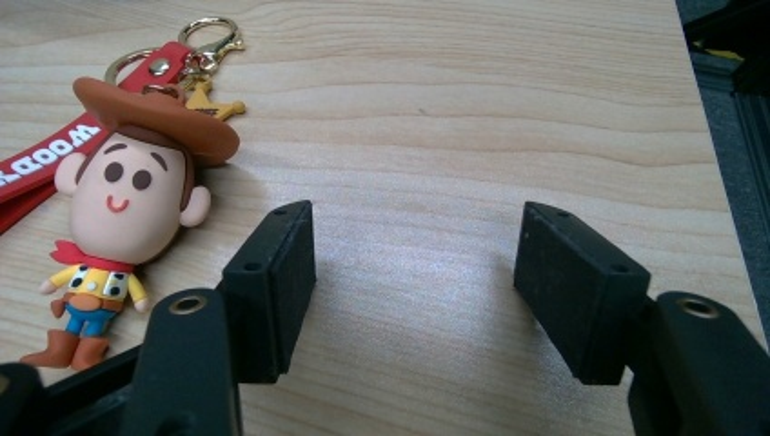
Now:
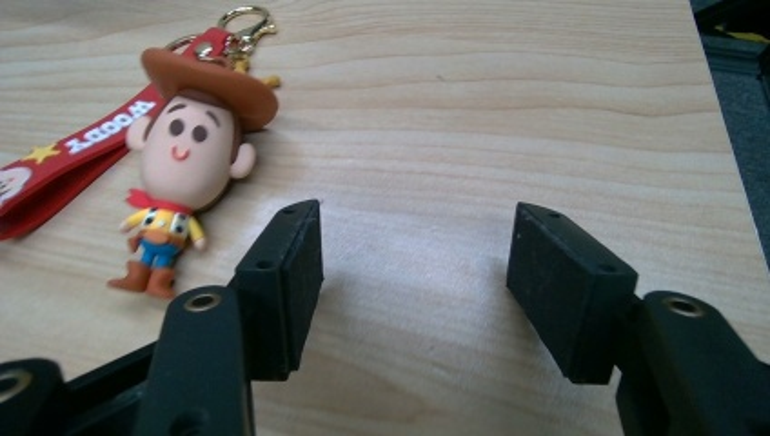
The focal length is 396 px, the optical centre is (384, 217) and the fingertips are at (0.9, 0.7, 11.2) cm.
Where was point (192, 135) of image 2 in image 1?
[132, 182]
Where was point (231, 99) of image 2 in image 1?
[181, 137]
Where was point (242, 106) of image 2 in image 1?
[195, 144]
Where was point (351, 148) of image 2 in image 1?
[322, 190]
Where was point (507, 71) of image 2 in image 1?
[495, 107]
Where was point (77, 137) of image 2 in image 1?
[3, 167]
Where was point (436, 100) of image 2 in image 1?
[418, 137]
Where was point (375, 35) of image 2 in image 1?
[353, 58]
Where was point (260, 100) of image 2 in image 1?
[216, 139]
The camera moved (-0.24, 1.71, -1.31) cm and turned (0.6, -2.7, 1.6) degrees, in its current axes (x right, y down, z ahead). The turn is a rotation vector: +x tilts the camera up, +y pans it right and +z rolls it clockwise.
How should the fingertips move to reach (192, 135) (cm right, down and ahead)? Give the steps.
In image 1: (132, 182)
Lens distortion: small
Corrected for the turn = (132, 182) rotated by (-0.6, 2.7, -1.6) degrees = (157, 194)
Disparity in y = 194 - 135 = 59 px
Pixels from centre = 194 - 217 = -23 px
Depth = (focal length * move down - pixels from centre * move ahead) / disparity = (396 * 1.71 - (-23) * (-1.31)) / 59 = (677.16 - 30.13) / 59 = 647.03 / 59 = 11.0 cm
Right of the camera = (x - centre x) * depth / focal length = (192 - 384) * 11.0 / 396 = -5.3 cm
Down from the camera = (y - centre y) * depth / focal length = (135 - 217) * 11.0 / 396 = -2.3 cm
From the fingertips = (right, down, depth) - fingertips = (-5.3, -2.3, 11.0) - (0.9, 0.7, 11.2) = (-6.2, -3.0, -0.2) cm
Between the fingers? no
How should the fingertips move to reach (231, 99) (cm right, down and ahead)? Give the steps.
In image 1: (181, 137)
Lens distortion: small
Corrected for the turn = (181, 137) rotated by (-0.6, 2.7, -1.6) degrees = (202, 148)
Disparity in y = 148 - 99 = 49 px
Pixels from centre = 148 - 217 = -69 px
Depth = (focal length * move down - pixels from centre * move ahead) / disparity = (396 * 1.71 - (-69) * (-1.31)) / 49 = (677.16 - 90.39) / 49 = 586.77 / 49 = 12.0 cm
Right of the camera = (x - centre x) * depth / focal length = (231 - 384) * 12.0 / 396 = -4.6 cm
Down from the camera = (y - centre y) * depth / focal length = (99 - 217) * 12.0 / 396 = -3.6 cm
From the fingertips = (right, down, depth) - fingertips = (-4.6, -3.6, 12.0) - (0.9, 0.7, 11.2) = (-5.5, -4.3, 0.8) cm
Between the fingers? no
